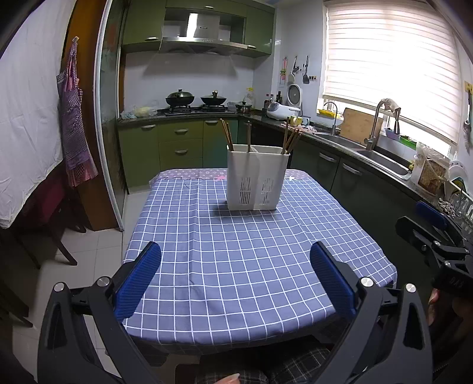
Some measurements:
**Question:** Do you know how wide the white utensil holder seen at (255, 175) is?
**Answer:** approx. 0.138 m

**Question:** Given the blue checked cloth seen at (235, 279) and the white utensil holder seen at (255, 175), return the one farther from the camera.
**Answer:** the white utensil holder

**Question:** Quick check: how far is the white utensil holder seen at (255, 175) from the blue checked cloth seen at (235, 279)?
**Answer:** approx. 0.236 m

